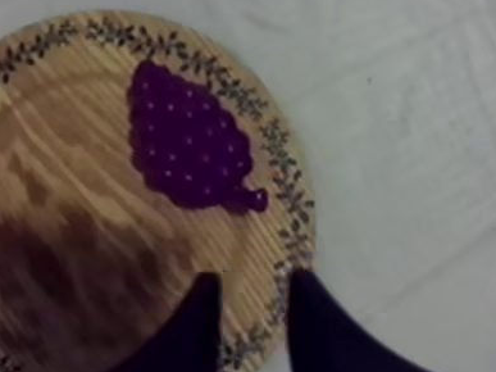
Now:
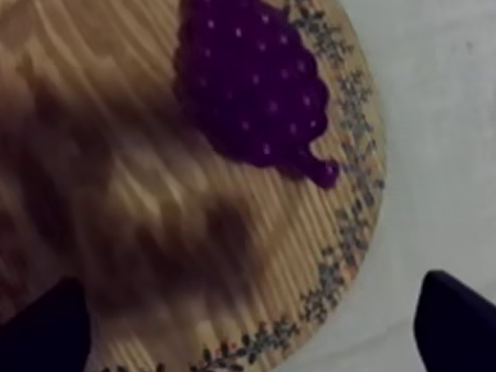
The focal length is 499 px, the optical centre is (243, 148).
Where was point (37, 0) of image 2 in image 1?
[16, 109]
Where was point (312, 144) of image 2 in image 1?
[244, 180]
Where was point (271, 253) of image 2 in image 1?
[234, 277]
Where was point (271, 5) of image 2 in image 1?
[194, 82]
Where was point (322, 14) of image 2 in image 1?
[238, 81]
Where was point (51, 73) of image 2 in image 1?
[36, 166]
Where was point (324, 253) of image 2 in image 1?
[277, 267]
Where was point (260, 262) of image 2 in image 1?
[227, 286]
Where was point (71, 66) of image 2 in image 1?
[50, 157]
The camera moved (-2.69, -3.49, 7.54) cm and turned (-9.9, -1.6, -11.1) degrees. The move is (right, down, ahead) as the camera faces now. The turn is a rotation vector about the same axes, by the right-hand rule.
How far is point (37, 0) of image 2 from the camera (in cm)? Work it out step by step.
In image 1: (16, 109)
Lens distortion: too large to triangulate
Depth by eye ≈ 29.4 cm
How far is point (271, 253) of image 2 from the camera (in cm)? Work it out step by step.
In image 1: (234, 277)
Lens distortion: small
Corrected for the turn = (234, 277) rotated by (9.9, 1.6, 11.1) degrees = (232, 186)
Disparity in y = 186 - 253 = -67 px
Pixels from centre = 186 - 148 = 38 px
Depth = (focal length * move down - pixels from centre * move ahead) / disparity = (499 * (-3.49) - 38 * 7.54) / (-67) = (-1741.51 - 286.52) / (-67) = -2028.03 / (-67) = 30.3 cm
